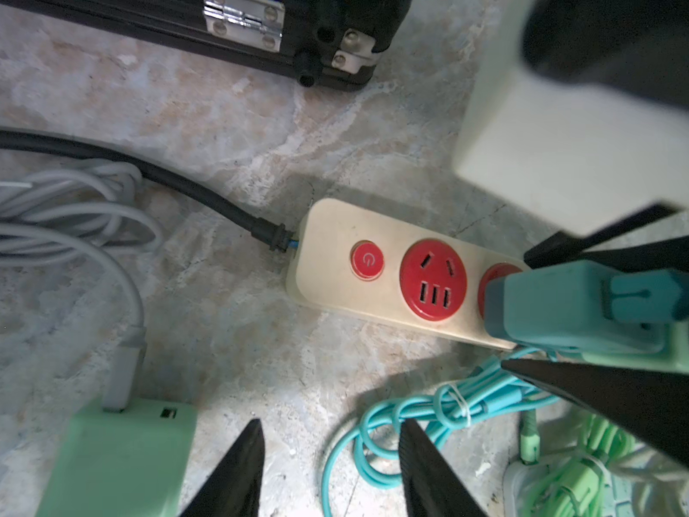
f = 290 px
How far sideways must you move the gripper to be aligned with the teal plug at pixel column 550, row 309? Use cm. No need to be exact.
Approximately 8 cm right.
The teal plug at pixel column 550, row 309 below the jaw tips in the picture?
No.
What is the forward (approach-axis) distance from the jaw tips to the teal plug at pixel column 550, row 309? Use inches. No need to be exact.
Estimated 1 in.
